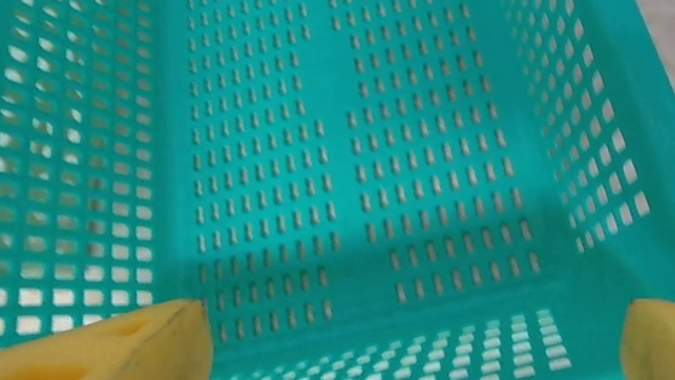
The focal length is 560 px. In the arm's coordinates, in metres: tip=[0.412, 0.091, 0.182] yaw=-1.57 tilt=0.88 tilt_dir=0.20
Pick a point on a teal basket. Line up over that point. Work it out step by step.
Teal basket: pixel (655, 195)
Going straight down, the gripper lands at: (489, 342)
Offset right in the image ≈ 0.054 m
Offset up in the image ≈ 0.038 m
Image right, in the arm's axes = (cos(yaw), sin(yaw)) = (cos(-1.57), sin(-1.57)) = (0.001, -1.000)
Image up, in the arm's axes = (-sin(yaw), cos(yaw)) = (1.000, 0.001)
Move = offset right × image right + offset up × image up = 0.054 × (0.001, -1.000) + 0.038 × (1.000, 0.001) = (0.038, -0.054) m
Target = tip + move = (0.412, 0.091) + (0.038, -0.054) = (0.450, 0.037) m
Length of the move = √(0.038² + (-0.054)²) = 0.066 m
Lined up before the move (within 0.02 m)? 0.066 ≥ 0.02, so no
